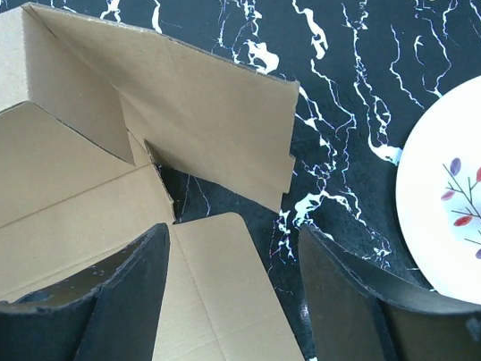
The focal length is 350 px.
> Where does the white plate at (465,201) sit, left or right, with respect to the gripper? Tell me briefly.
Right, judging by the image.
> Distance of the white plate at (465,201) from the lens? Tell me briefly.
Maybe 0.267 m.
